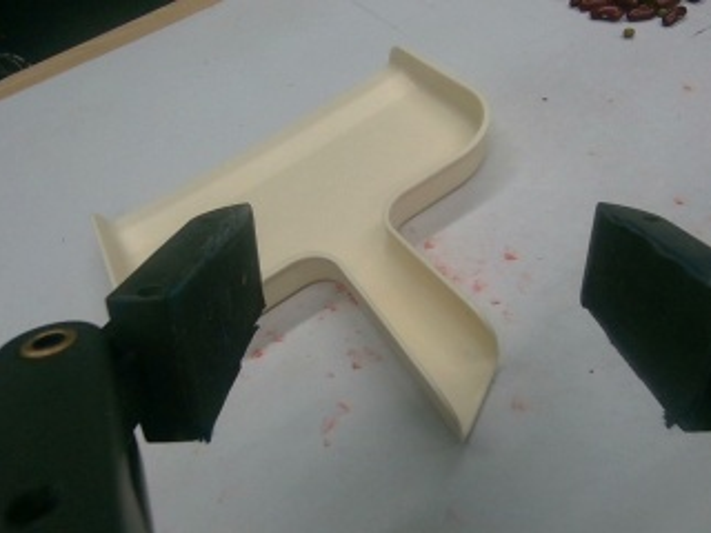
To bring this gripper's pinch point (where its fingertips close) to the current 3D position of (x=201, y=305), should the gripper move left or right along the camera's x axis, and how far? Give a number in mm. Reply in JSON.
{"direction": "left", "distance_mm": 40}

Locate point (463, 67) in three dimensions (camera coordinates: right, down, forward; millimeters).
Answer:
(59, -108, 258)

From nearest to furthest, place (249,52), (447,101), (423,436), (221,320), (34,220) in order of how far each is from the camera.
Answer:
(221,320) < (423,436) < (447,101) < (34,220) < (249,52)

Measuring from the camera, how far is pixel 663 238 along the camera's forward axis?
83 mm

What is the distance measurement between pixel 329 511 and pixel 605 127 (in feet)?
0.625

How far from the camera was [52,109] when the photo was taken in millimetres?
341

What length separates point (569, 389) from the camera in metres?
0.145

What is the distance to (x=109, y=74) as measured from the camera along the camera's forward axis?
35.3 centimetres

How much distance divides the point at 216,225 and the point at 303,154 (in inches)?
6.09

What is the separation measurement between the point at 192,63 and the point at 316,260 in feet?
0.718

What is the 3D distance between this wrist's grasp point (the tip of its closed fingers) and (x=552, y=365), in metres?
0.076

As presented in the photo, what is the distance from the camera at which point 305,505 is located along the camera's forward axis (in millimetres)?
147

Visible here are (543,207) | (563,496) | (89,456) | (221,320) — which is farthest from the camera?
(543,207)

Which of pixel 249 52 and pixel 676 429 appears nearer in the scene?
pixel 676 429

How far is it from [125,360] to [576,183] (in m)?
0.178

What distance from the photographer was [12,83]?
43.0 cm

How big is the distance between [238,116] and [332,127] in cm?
6.2

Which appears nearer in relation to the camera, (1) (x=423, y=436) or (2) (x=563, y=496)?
(2) (x=563, y=496)

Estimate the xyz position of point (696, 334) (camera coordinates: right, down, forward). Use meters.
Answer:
(0.055, 0.011, 0.072)

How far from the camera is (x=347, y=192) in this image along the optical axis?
0.223 m

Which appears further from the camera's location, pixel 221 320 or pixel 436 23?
pixel 436 23

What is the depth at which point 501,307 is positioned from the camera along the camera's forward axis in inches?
6.62

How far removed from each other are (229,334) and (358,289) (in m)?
0.089

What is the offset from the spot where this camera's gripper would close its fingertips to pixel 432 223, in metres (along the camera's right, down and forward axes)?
(0.018, -0.013, 0.092)

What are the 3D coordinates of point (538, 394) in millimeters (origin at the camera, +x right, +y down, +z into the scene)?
(58, 40, 147)

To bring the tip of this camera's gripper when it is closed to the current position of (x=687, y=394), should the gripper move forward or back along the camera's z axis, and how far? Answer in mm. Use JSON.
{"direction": "back", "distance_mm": 33}

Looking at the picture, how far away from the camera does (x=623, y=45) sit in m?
0.237
